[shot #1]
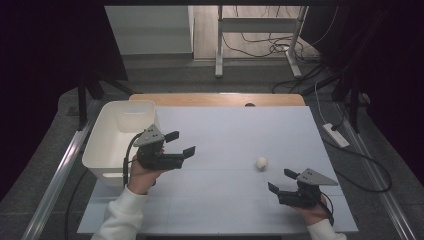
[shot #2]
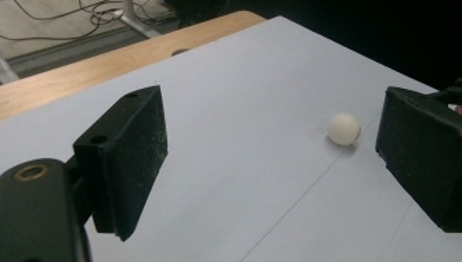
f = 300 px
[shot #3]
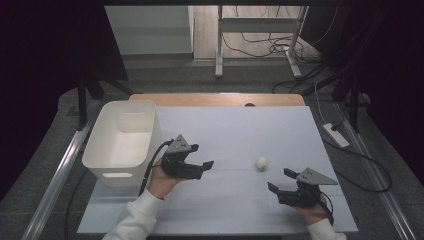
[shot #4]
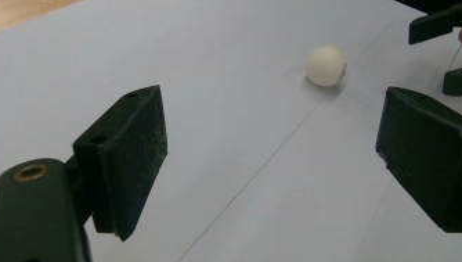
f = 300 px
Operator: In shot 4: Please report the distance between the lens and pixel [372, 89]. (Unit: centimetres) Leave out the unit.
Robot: 31.6
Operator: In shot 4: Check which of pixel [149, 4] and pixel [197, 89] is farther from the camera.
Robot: pixel [149, 4]
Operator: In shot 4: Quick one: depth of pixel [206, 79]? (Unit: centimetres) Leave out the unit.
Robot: 30.3
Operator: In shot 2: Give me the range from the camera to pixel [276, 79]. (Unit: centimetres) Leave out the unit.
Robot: 47.7
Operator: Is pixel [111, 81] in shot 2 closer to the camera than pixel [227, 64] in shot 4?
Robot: no
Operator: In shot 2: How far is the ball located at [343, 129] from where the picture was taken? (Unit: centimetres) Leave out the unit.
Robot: 34.9
